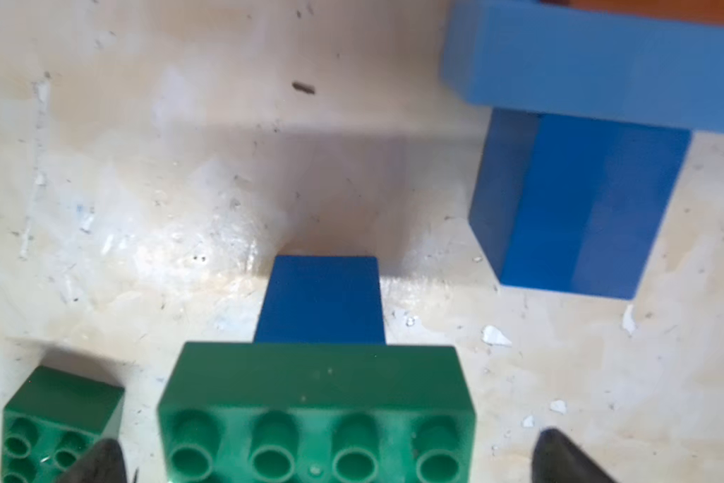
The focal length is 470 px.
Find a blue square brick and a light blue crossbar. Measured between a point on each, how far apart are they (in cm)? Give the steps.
Blue square brick: at (319, 296), depth ≈ 12.9 cm
Light blue crossbar: at (626, 84), depth ≈ 9.4 cm
Gap in the image plane ≈ 7.7 cm
Depth gap = 12.9 − 9.4 = 3.5 cm
Total distance = √(gap in the image plane² + depth gap²) = √(7.7² + 3.5²) = 8.5 cm
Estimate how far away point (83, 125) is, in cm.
13.7
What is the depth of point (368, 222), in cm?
14.3
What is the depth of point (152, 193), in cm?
14.3
